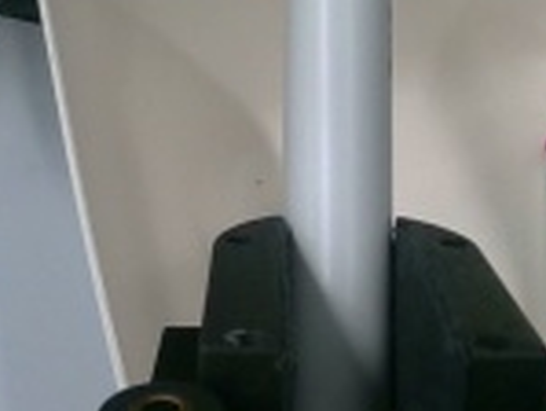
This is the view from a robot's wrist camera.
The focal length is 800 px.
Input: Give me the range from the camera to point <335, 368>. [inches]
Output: I'd say 3.7in.
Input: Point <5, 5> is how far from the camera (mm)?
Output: Around 287mm.
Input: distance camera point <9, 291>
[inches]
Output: It's roughly 12.7in from the lens.
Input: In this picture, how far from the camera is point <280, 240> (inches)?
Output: That's 3.9in.
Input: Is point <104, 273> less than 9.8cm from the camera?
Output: no
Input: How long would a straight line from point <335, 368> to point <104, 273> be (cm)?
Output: Around 7.8cm.
